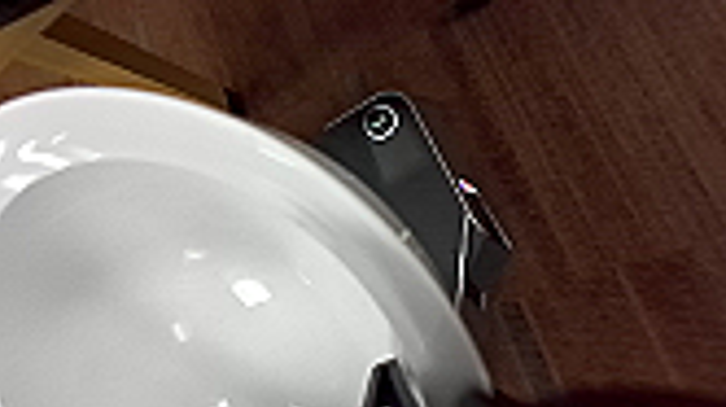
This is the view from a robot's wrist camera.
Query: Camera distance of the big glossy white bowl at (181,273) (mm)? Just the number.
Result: 183
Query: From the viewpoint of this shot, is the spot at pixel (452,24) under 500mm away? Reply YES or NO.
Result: NO
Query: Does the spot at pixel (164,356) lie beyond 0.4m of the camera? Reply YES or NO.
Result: NO
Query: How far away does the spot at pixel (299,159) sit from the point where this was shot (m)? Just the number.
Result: 0.131
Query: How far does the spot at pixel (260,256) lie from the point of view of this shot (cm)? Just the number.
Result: 18.1
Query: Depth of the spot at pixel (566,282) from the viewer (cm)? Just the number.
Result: 76.1
